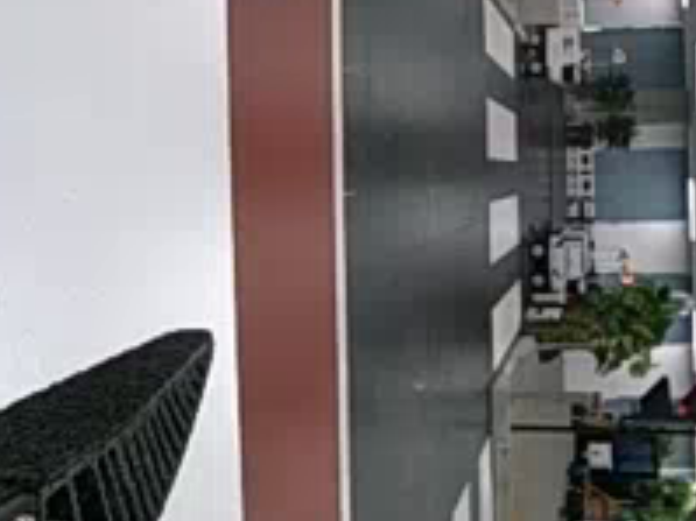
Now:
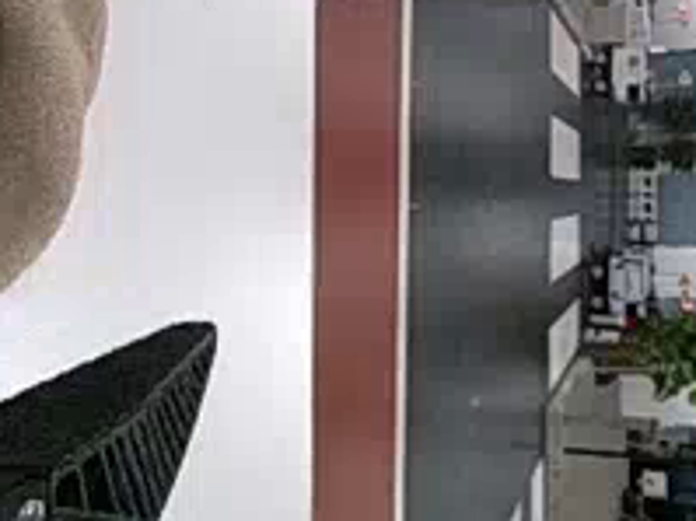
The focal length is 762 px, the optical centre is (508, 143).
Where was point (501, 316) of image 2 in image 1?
[444, 299]
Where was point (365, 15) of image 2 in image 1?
[292, 1]
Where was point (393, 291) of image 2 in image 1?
[331, 280]
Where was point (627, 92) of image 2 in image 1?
[562, 72]
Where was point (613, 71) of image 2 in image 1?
[548, 52]
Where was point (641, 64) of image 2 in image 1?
[576, 44]
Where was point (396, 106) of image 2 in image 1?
[328, 93]
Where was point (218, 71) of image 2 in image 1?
[119, 70]
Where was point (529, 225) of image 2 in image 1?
[468, 208]
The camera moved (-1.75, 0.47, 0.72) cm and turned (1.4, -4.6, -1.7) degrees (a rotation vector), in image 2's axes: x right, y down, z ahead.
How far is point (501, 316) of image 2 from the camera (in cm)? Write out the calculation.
In image 1: (444, 299)
Lens distortion: small
With the camera's turn undone = (444, 299) rotated by (-1.4, 4.6, 1.7) degrees = (500, 317)
Shift in x = 500 - 501 = -1 px, too small to triangulate
Depth ≈ 483.5 cm
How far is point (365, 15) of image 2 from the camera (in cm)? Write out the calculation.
In image 1: (292, 1)
Lens distortion: small
With the camera's turn undone = (292, 1) rotated by (-1.4, 4.6, 1.7) degrees = (361, 17)
Shift in x = 361 - 365 = -4 px, too small to triangulate
Depth ≈ 281.6 cm
